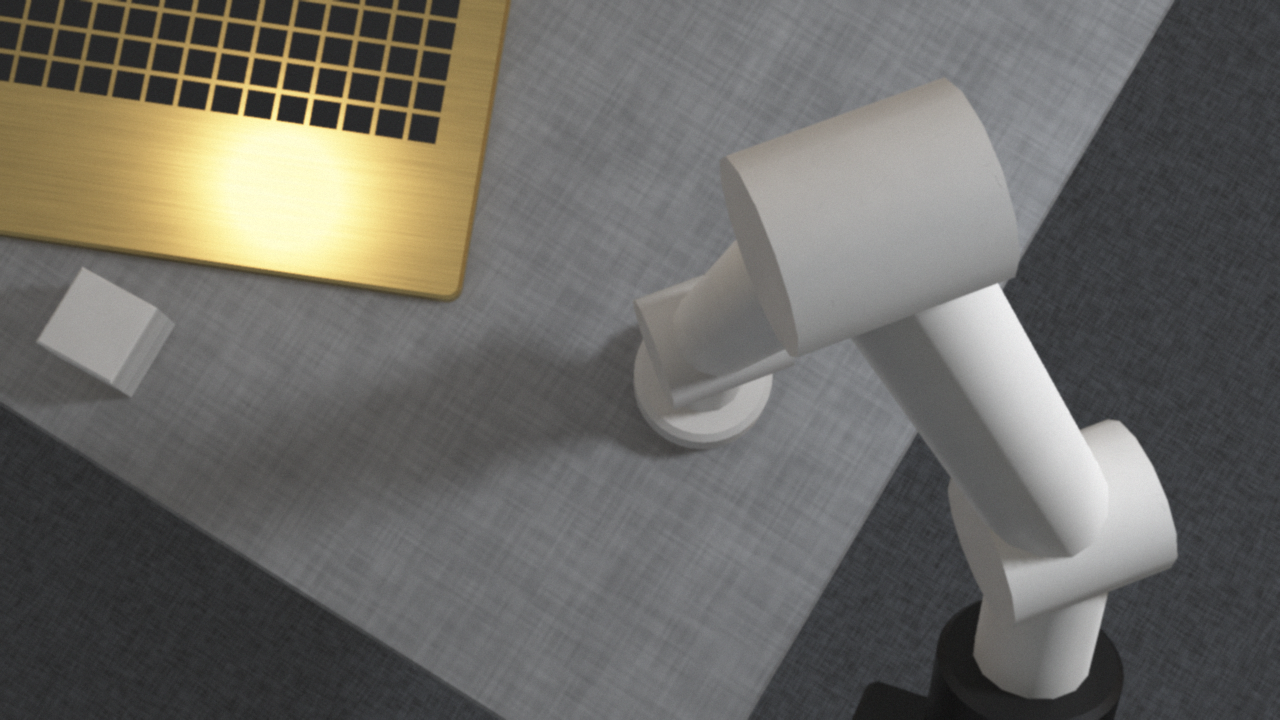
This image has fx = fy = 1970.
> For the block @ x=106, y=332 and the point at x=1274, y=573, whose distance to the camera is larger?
The point at x=1274, y=573
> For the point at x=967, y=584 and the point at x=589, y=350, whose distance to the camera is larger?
The point at x=967, y=584
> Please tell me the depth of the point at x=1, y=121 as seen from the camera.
Approximately 112.0 cm
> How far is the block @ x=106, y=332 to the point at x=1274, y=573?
Approximately 115.6 cm
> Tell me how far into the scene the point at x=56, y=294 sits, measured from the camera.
Approximately 111.4 cm
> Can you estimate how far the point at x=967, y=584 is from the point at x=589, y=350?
Approximately 78.2 cm
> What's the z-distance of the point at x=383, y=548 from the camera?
Approximately 109.0 cm
